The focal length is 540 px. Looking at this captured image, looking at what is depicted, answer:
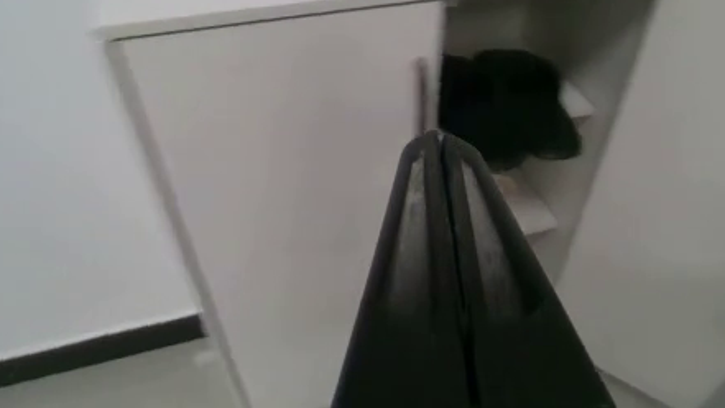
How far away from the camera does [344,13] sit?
41.7 cm

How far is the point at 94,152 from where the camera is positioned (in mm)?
792

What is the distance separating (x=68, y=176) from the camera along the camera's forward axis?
0.81 metres

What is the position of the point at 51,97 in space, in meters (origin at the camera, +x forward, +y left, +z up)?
(0.721, 0.403, 0.139)

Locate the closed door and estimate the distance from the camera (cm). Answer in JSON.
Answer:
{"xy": [283, 201], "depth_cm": 53.5}

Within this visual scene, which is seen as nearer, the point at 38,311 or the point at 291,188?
the point at 291,188

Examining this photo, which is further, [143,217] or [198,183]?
[143,217]

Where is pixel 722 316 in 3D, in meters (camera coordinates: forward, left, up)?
(0.684, -0.471, -0.148)

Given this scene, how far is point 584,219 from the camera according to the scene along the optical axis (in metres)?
0.73

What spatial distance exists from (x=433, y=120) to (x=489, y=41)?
1.244 feet

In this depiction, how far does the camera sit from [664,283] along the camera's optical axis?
28.01 inches

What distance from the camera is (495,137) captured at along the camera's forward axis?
62.0cm

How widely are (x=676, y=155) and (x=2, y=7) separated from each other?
0.80 metres

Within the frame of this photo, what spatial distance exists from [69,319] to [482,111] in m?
0.83

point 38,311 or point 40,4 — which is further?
point 38,311

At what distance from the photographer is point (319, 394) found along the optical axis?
0.83m

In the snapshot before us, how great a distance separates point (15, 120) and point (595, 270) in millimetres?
824

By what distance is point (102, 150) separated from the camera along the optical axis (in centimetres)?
79.3
